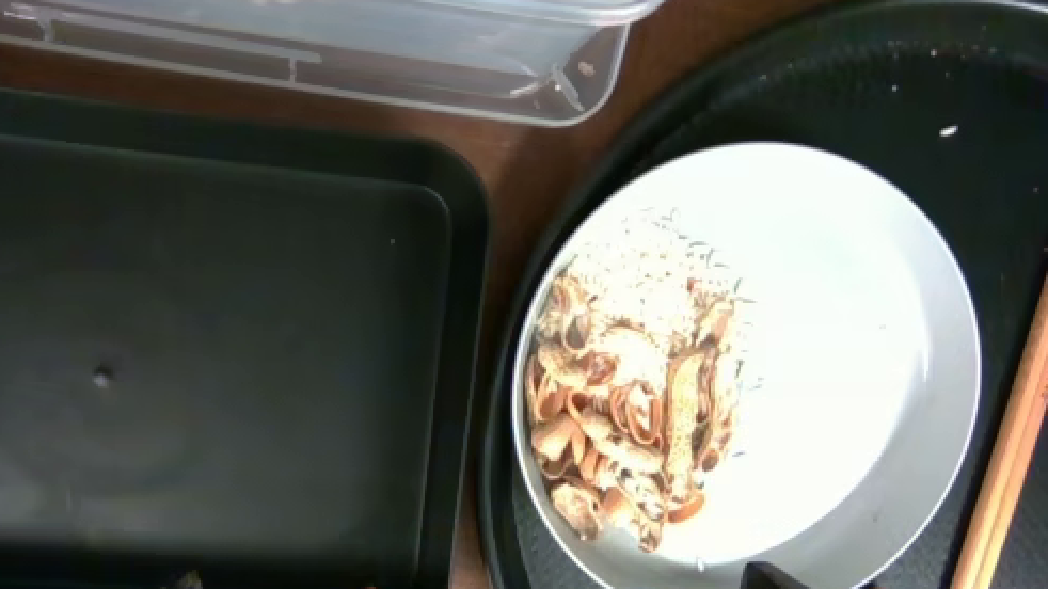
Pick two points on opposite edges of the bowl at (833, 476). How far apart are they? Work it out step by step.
True size ≈ 18.6 cm
Edges: (514, 438), (974, 321)
Size in pixels = √((974 − 514)² + (438 − 321)²) = 475 px
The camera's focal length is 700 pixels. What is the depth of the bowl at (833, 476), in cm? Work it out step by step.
Distance = focal length × true size / size in pixels = 700 × 18.6 / 475 = 27.4 cm
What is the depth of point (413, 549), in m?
0.28
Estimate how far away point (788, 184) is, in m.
0.27
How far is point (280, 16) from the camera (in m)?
0.24
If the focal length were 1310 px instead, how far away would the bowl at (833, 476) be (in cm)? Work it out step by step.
Distance = focal length × true size / size in pixels = 1310 × 18.6 / 475 = 51.3 cm
